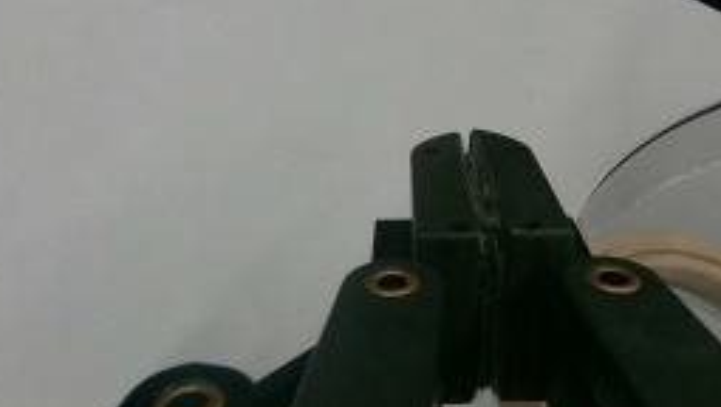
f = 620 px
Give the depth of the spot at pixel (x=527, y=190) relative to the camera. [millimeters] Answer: 90 mm
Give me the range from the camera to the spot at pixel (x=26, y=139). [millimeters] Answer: 227 mm
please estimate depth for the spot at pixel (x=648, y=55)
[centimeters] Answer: 36.0 cm
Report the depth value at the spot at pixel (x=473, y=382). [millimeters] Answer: 84 mm
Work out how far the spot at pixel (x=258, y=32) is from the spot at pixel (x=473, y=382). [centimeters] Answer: 24.2 cm
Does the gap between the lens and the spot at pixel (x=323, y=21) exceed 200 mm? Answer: yes
